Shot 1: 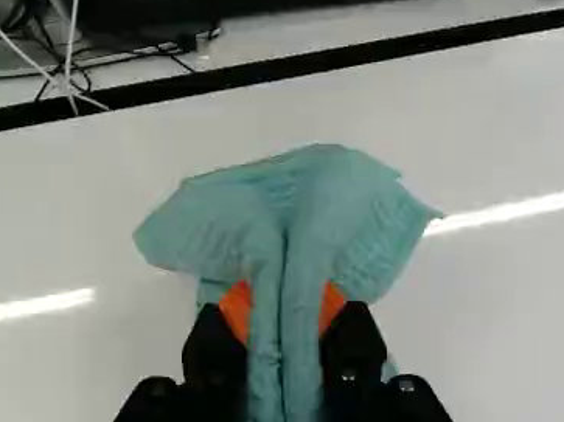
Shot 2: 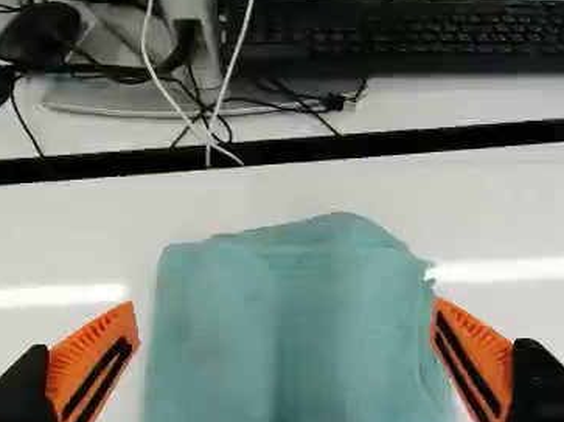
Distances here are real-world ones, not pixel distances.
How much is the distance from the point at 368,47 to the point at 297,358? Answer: 316 mm.
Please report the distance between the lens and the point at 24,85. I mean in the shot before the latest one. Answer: 398 mm.
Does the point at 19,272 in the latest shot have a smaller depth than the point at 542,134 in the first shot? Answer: Yep.
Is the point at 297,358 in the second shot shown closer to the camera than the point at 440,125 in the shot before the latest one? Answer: Yep.
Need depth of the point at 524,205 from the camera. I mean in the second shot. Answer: 338 mm.
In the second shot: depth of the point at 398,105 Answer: 395 mm.
